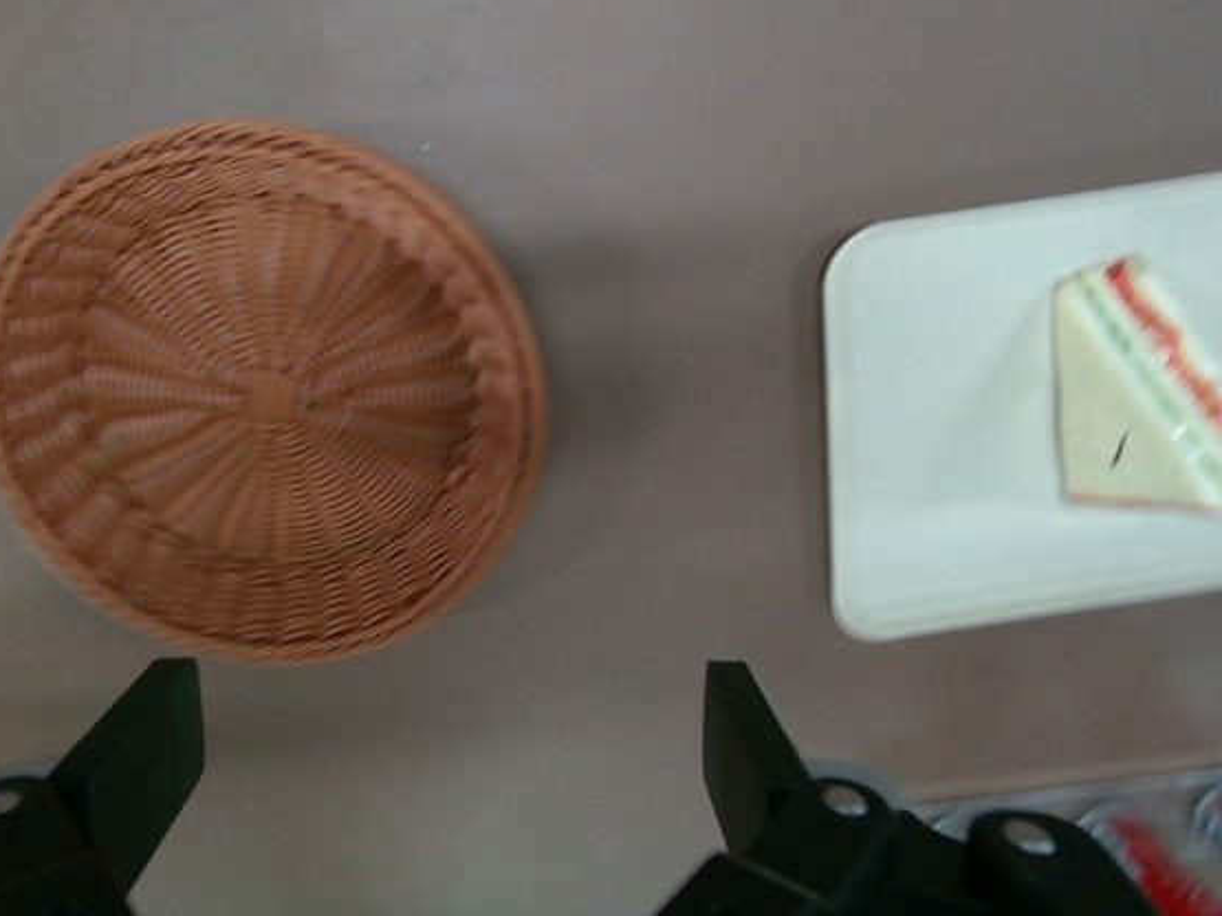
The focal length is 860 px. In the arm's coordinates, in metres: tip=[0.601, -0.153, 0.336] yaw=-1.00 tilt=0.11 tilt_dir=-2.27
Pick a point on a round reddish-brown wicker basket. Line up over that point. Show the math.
Round reddish-brown wicker basket: pixel (260, 393)
Where the gripper would land: (477, 344)
Offset right in the image ~ -0.122 m
Offset up in the image ~ -0.029 m
Image right, in the arm's axes = (cos(yaw), sin(yaw)) = (cos(-1.00), sin(-1.00)) = (0.540, -0.841)
Image up, in the arm's axes = (-sin(yaw), cos(yaw)) = (0.841, 0.540)
Move = offset right * image right + offset up * image up = -0.122 * (0.540, -0.841) + (-0.029) * (0.841, 0.540) = (-0.090, 0.087) m
Target = tip + move = (0.601, -0.153) + (-0.090, 0.087) = (0.511, -0.066) m
Length of the move = sqrt((-0.090)**2 + 0.087**2) = 0.125 m
Lined up before the move (within 0.02 m)? 0.125 >= 0.02, so no
